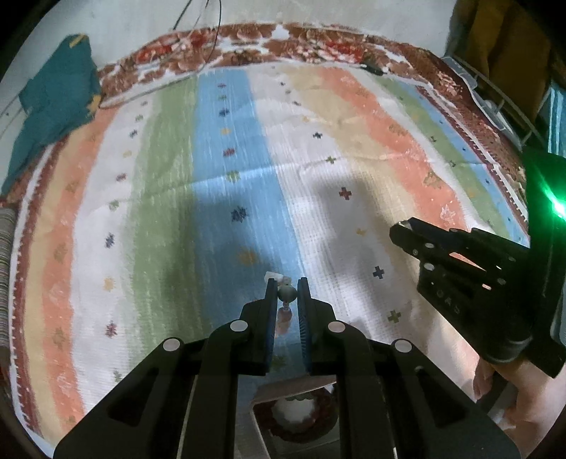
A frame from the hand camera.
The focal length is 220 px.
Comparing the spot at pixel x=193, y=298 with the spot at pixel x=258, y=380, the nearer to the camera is the spot at pixel x=258, y=380.
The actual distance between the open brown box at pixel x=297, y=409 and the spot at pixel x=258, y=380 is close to 5 centimetres.
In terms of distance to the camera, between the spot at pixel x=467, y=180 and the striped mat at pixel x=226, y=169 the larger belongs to the spot at pixel x=467, y=180.
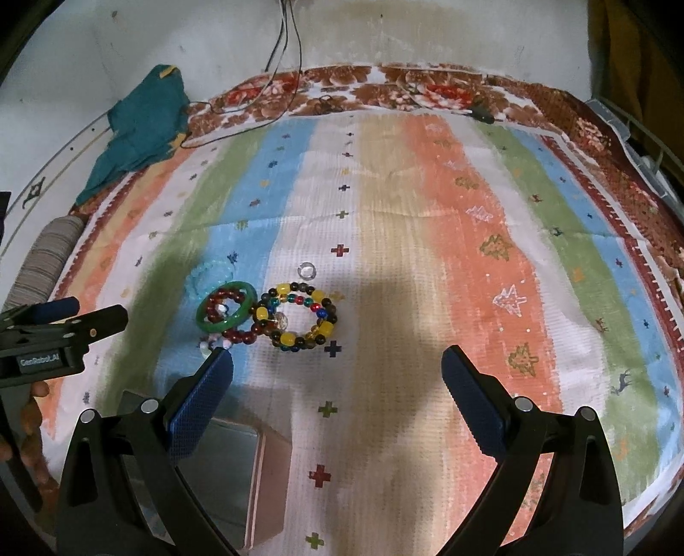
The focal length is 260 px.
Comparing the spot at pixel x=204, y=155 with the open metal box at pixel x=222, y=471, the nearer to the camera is the open metal box at pixel x=222, y=471.
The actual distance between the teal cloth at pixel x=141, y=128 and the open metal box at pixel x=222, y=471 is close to 99 centimetres.
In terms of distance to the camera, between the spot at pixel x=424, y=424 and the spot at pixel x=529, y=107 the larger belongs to the spot at pixel x=529, y=107.
